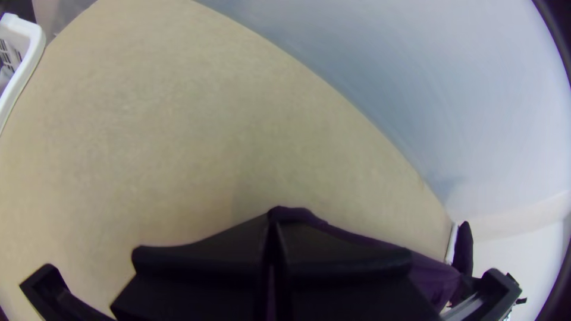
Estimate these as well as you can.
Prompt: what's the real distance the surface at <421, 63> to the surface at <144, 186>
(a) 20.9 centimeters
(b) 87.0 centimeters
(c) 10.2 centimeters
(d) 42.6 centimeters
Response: (d) 42.6 centimeters

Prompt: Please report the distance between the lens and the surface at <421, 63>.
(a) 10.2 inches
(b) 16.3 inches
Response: (a) 10.2 inches

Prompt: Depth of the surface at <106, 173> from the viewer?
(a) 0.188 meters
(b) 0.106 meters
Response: (b) 0.106 meters

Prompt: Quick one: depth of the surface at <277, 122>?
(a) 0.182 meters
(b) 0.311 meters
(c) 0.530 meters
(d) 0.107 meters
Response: (a) 0.182 meters

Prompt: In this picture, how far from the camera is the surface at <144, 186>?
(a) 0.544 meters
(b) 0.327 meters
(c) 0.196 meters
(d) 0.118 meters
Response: (d) 0.118 meters

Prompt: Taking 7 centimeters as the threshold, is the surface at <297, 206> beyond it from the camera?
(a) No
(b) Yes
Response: (b) Yes

